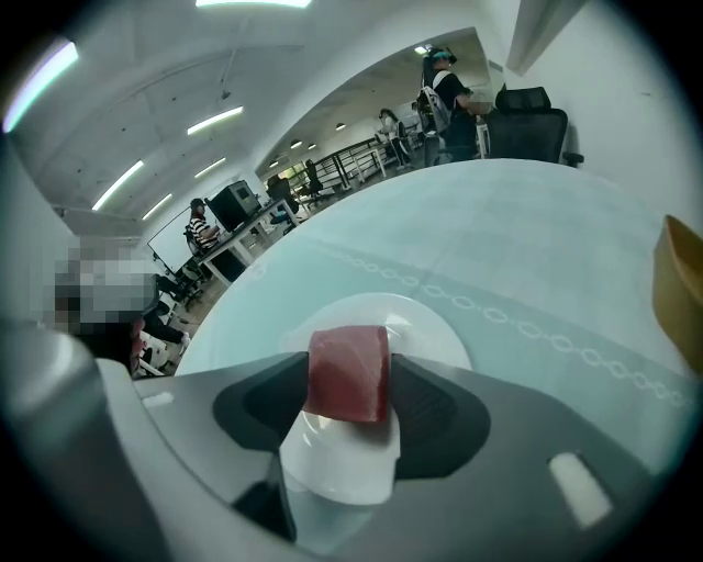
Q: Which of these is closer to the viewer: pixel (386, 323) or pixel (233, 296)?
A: pixel (386, 323)
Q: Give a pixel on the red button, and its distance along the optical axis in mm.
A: Not in frame
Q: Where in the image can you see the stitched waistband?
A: No stitched waistband visible
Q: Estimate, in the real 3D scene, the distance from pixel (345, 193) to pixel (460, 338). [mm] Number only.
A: 4235
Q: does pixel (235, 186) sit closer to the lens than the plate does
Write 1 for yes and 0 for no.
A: 0
